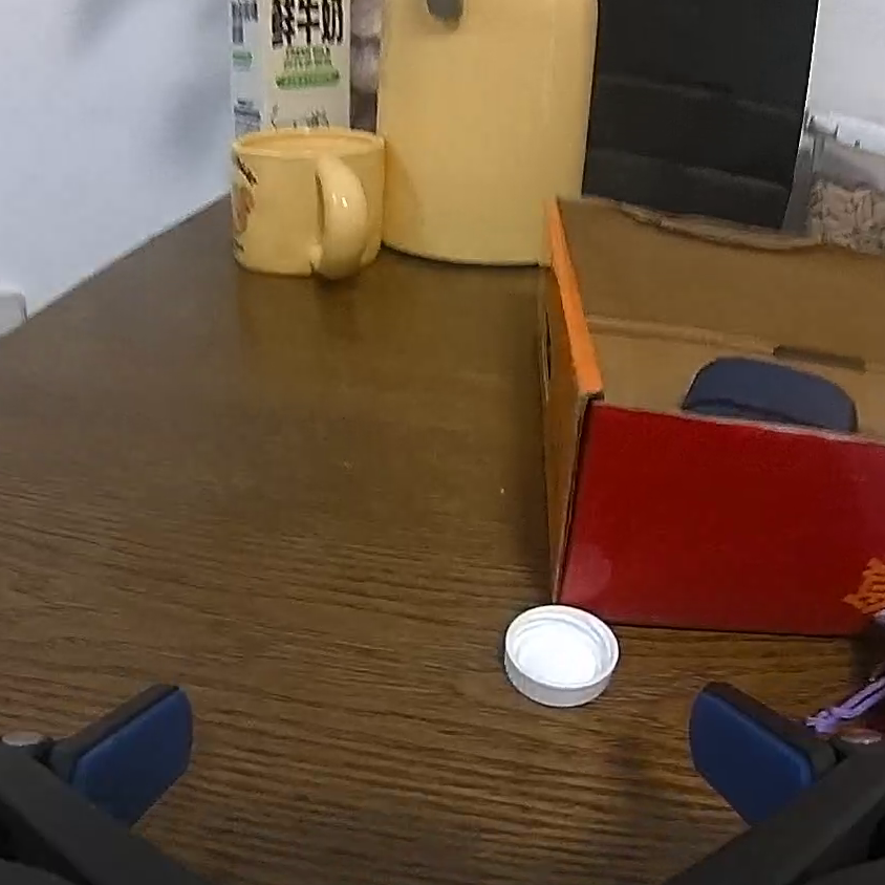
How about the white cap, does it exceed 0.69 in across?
Yes.

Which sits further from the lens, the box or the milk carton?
milk carton

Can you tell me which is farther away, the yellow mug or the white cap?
yellow mug

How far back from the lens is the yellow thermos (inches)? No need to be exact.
16

